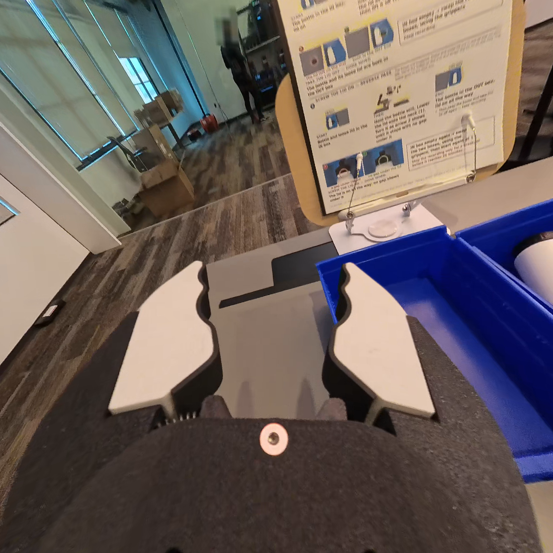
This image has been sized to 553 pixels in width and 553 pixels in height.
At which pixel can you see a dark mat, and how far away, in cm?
(294, 269), 55.4 cm

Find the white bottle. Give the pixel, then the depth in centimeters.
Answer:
(535, 263), 32.8 centimeters

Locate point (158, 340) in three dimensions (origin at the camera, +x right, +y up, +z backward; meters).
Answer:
(-0.039, -0.021, -0.076)

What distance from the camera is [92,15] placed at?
14.530ft

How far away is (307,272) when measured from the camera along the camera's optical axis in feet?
1.748

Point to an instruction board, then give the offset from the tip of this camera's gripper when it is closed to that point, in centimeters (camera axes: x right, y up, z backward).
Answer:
(389, 98), offset (16.8, 25.5, -19.9)

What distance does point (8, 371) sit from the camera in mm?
1854

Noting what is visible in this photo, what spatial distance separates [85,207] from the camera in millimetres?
2572

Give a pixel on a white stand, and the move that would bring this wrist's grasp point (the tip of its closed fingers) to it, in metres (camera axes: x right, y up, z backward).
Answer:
(383,230), offset (0.246, 0.098, -0.387)

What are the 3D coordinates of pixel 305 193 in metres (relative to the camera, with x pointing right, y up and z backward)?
(0.051, 0.144, -0.406)

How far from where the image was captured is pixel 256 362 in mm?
419

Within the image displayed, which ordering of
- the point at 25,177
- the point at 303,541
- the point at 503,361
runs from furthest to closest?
1. the point at 25,177
2. the point at 503,361
3. the point at 303,541

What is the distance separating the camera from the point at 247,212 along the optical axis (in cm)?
241.3

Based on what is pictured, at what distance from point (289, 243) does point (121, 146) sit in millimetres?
4430

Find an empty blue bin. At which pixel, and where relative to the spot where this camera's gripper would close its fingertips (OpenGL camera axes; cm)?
(467, 344), offset (27.7, -10.6, -19.2)

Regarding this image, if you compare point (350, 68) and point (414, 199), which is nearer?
point (350, 68)

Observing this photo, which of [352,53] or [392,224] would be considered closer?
[352,53]

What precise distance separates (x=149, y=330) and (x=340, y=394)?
66 millimetres

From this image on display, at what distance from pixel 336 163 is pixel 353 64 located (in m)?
0.127

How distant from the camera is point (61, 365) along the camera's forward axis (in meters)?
1.707

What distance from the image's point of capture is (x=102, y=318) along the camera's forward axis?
194.7 cm

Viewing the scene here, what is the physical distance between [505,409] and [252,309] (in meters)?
0.410
